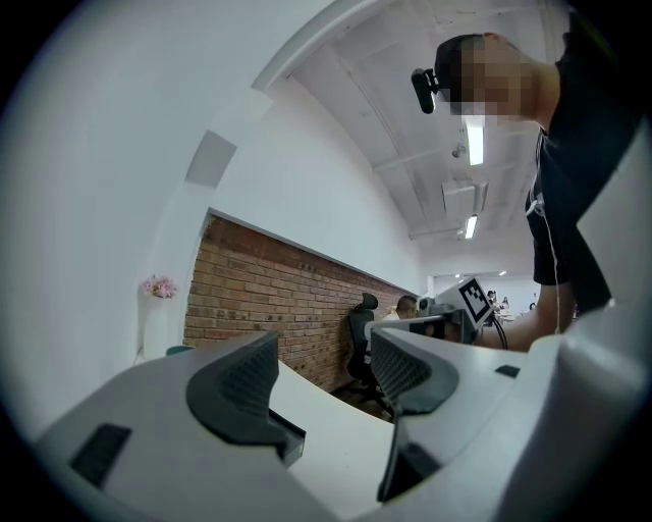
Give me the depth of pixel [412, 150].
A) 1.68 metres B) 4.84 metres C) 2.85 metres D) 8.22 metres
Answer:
A
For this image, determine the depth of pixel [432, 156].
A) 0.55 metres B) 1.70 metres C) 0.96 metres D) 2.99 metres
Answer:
B
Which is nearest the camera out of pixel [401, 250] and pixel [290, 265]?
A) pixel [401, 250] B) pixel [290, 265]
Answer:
B
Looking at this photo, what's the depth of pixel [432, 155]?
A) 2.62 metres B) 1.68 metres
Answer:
B
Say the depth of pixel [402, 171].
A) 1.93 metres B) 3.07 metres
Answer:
A
